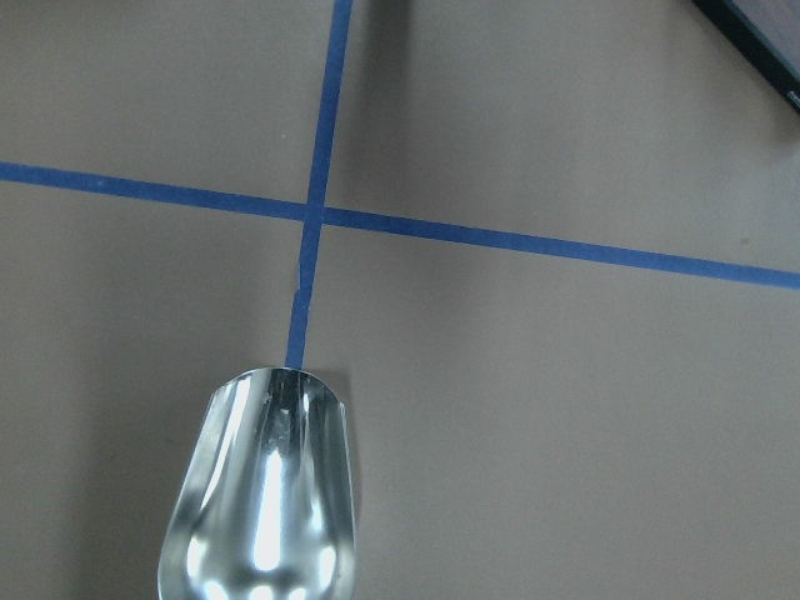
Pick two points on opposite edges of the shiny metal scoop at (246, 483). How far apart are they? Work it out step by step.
Actual size ≈ 8.9 cm
Endpoints: (183, 483), (351, 483)
Size in pixels = 351 − 183 = 168 px
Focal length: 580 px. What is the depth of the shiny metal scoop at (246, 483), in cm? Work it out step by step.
Depth = focal length × actual size ÷ size in pixels = 580 × 8.9 ÷ 168 = 30.7 cm
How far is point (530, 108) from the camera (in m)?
0.338
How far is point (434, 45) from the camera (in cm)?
33.3
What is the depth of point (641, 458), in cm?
34.6
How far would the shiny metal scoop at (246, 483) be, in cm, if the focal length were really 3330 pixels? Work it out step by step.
Depth = focal length × actual size ÷ size in pixels = 3330 × 8.9 ÷ 168 = 176.4 cm
